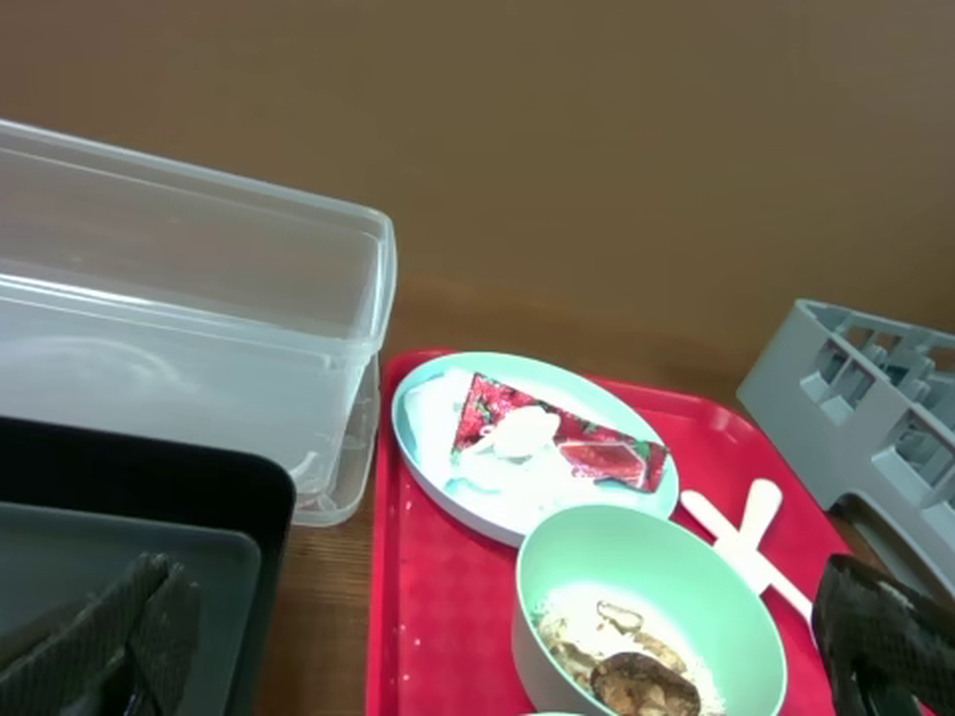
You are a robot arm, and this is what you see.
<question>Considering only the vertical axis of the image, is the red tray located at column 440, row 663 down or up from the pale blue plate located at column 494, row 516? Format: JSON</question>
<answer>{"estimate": "down"}</answer>
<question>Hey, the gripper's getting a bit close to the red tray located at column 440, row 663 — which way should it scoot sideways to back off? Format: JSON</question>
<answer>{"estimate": "right"}</answer>
